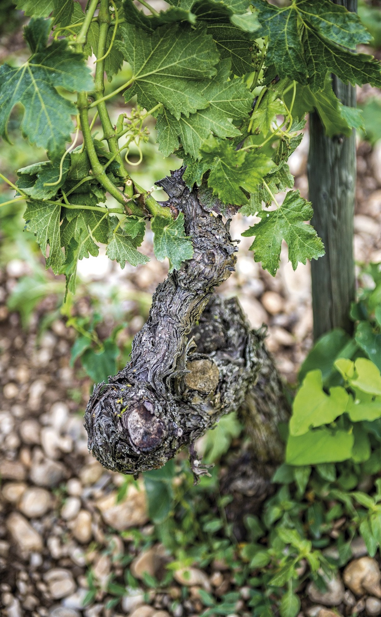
### What width must the gripper clear to close on the green grape leaf seen at (168, 66)?
[A] 6 cm [B] 11 cm
[B]

